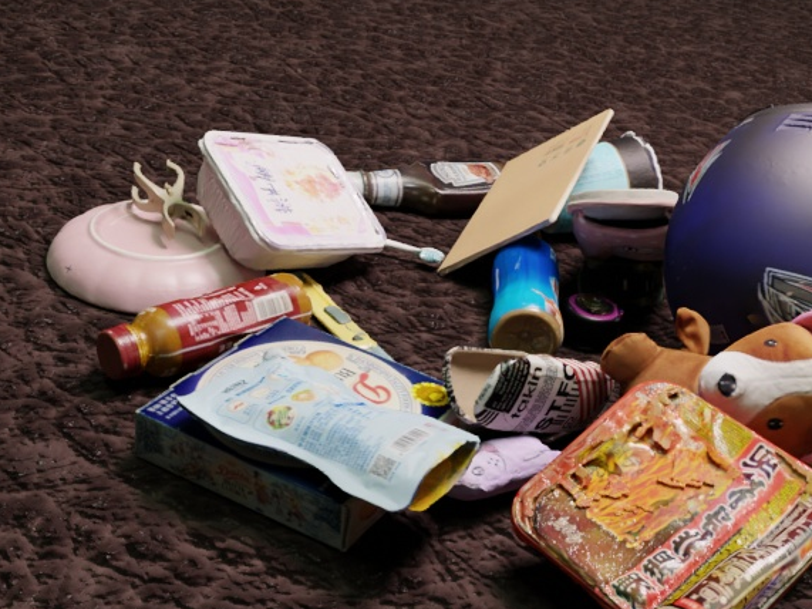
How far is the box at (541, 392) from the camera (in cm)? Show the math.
Edge pixels: (444, 375), (618, 396)
Real span: about 13.7 cm
Span in the image = sqrt((618 - 444)^2 + (396 - 375)^2) = 175 px
Focal length: about 1300 px
Depth = focal length * real span / span in the image = 1300 * 13.7 / 175 = 101.8 cm
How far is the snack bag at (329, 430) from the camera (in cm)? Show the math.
Edge pixels: (205, 376), (455, 483)
Real span: about 18.8 cm
Span in the image = sqrt((455 - 205)^2 + (483 - 376)^2) = 272 px
Depth = focal length * real span / span in the image = 1300 * 18.8 / 272 = 89.9 cm
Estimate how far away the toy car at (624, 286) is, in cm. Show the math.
Edge pixels: (576, 277), (662, 286)
Real span: about 8.4 cm
Span in the image = sqrt((662 - 576)^2 + (286 - 277)^2) = 86 px
Depth = focal length * real span / span in the image = 1300 * 8.4 / 86 = 127.0 cm
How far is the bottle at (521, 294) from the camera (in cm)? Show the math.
Edge pixels: (536, 233), (528, 353)
Real span: about 11.1 cm
Span in the image = sqrt((536 - 528)^2 + (353 - 233)^2) = 120 px
Depth = focal length * real span / span in the image = 1300 * 11.1 / 120 = 120.2 cm
